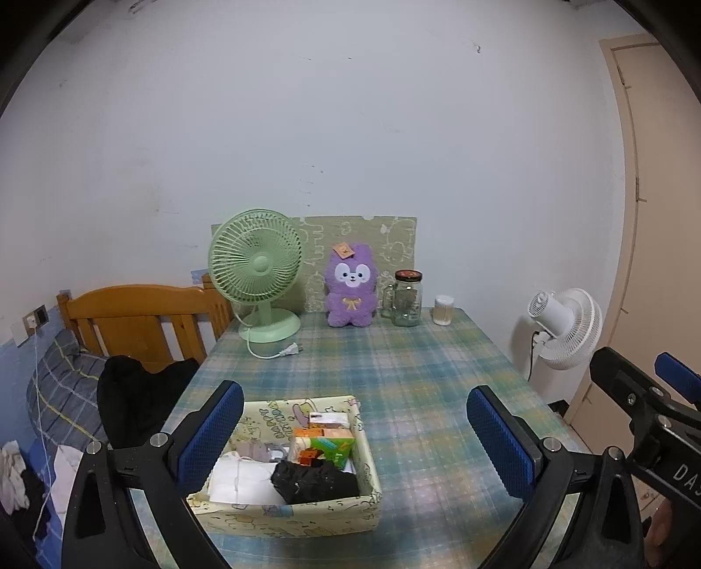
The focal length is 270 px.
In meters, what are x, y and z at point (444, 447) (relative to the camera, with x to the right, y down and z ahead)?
(0.138, 0.214, 0.352)

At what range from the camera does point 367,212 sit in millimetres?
717

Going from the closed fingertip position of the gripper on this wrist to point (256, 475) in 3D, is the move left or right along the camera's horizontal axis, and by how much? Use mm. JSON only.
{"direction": "left", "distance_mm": 108}

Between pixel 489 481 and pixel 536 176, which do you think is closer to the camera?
pixel 489 481

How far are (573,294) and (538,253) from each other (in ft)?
0.647

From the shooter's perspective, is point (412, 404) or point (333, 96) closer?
point (412, 404)

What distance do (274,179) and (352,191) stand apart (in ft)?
0.719

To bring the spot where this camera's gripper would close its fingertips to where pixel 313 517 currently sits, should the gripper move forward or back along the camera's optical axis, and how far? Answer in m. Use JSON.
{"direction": "forward", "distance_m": 0.064}

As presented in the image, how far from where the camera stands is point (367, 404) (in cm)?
45.3

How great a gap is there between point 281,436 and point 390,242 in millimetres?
593

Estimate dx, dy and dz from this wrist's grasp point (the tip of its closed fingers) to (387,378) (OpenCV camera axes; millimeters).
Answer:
(67, 109, 387)

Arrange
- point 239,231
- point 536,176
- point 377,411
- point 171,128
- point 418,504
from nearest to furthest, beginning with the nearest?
point 418,504 → point 377,411 → point 239,231 → point 171,128 → point 536,176

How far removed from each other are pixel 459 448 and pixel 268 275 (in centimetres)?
49.0

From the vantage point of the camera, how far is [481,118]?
0.608m

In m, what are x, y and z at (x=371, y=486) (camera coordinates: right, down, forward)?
(0.017, 0.170, 0.214)

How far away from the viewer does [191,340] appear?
791mm

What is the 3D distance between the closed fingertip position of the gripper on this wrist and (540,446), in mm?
92

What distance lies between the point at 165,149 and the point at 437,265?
932mm

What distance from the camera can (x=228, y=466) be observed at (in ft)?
0.829

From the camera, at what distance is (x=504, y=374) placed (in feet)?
1.655

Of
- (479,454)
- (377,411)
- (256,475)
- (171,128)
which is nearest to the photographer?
(256,475)

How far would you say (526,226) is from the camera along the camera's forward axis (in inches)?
29.62

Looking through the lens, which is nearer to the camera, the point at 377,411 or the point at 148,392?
the point at 377,411

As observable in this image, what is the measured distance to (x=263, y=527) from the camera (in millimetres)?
195

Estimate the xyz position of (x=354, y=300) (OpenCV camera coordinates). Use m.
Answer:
(0.003, -0.014, 0.698)

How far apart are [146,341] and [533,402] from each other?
1174 mm

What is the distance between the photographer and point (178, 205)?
2.129ft
